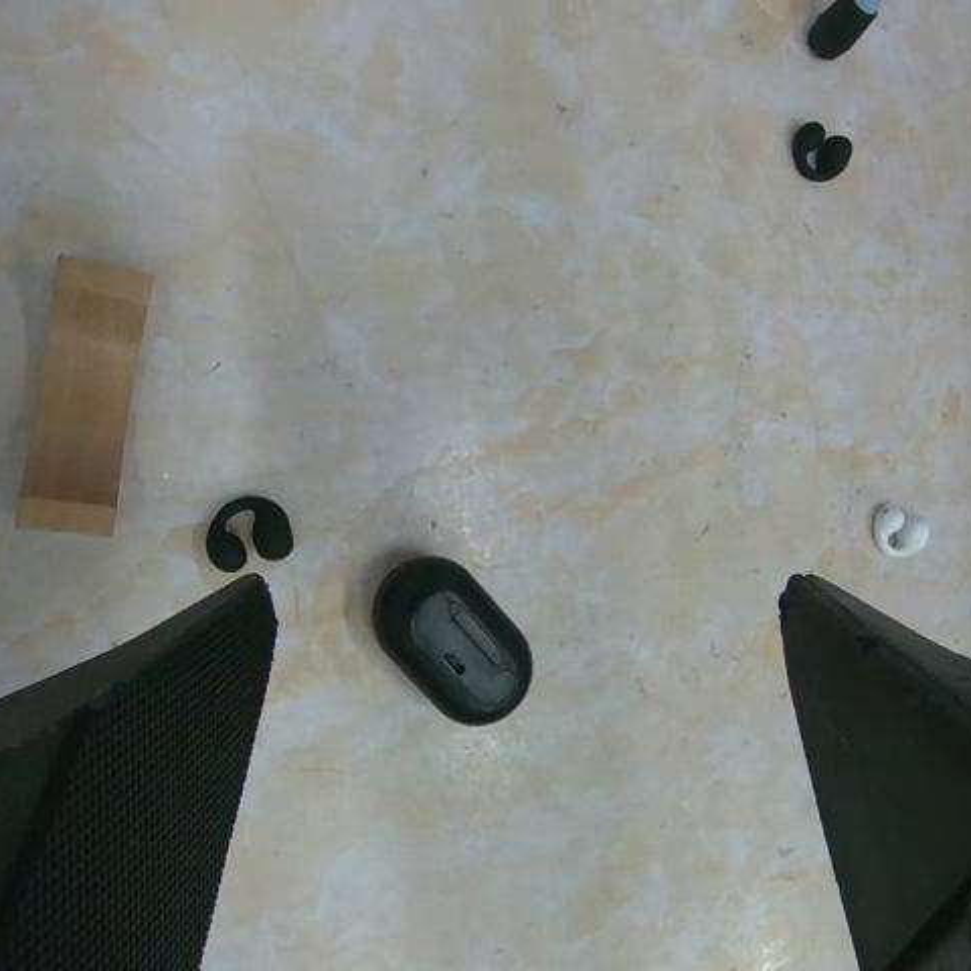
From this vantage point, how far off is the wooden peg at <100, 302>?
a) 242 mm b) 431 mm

a) 242 mm

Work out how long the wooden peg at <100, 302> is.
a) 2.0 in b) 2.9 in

b) 2.9 in

